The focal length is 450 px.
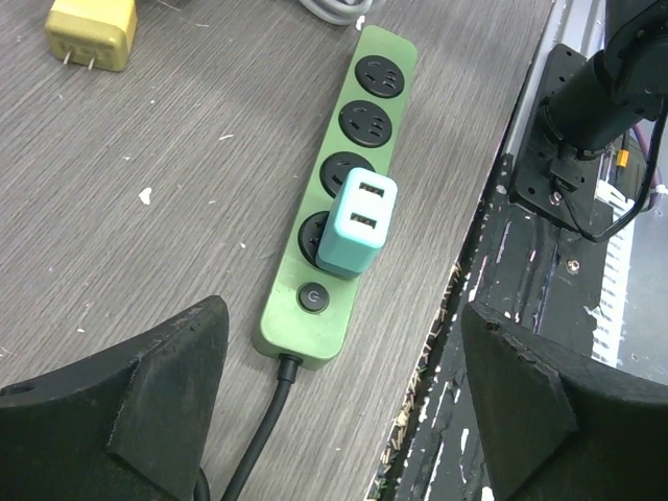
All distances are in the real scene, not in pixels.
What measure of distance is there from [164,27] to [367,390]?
277 mm

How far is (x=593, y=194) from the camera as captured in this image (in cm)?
36.0

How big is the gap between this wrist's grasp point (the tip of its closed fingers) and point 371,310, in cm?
13.1

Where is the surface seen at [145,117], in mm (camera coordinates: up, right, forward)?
(83, -117, 285)

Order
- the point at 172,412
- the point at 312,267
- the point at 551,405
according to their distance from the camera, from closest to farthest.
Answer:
the point at 551,405
the point at 172,412
the point at 312,267

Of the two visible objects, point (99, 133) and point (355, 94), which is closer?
point (99, 133)

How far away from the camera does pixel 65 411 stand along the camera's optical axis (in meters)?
0.065

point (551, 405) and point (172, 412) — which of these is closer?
point (551, 405)

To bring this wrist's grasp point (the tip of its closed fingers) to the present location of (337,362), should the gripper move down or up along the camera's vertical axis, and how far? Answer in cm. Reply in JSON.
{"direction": "down", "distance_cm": 4.6}

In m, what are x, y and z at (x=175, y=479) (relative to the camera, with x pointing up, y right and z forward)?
(-0.053, -0.037, 0.105)

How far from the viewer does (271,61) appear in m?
0.330

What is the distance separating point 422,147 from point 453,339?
145 mm

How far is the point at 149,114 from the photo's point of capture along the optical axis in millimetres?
287

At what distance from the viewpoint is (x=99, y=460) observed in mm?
74

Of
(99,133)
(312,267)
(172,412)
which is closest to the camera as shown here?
(172,412)

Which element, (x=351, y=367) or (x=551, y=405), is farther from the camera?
(x=351, y=367)

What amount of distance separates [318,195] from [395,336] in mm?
97

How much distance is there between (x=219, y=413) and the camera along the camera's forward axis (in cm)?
23.4

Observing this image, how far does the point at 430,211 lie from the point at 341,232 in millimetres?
132

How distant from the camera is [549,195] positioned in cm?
34.4

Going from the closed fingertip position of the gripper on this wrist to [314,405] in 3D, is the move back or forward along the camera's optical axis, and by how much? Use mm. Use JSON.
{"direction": "forward", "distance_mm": 98}

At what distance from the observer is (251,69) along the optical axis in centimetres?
32.2

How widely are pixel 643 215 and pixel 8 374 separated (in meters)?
0.458

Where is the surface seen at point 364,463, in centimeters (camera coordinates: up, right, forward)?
(-11.6, 1.7, 24.3)

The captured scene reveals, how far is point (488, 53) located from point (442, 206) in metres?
0.178

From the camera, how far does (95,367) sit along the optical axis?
0.087 metres

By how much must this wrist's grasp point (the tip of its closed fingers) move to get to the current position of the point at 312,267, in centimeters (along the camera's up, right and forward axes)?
(0.9, -1.4, 9.7)
